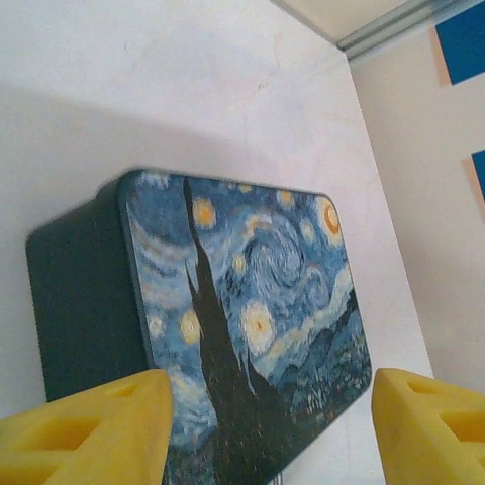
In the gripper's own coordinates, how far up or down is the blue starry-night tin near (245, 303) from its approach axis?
down by 2.7 cm

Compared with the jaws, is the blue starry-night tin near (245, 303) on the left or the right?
left

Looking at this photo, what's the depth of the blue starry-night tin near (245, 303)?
approx. 17.2 cm

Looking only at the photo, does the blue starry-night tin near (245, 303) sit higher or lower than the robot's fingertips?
higher

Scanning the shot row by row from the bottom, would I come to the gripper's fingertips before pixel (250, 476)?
no

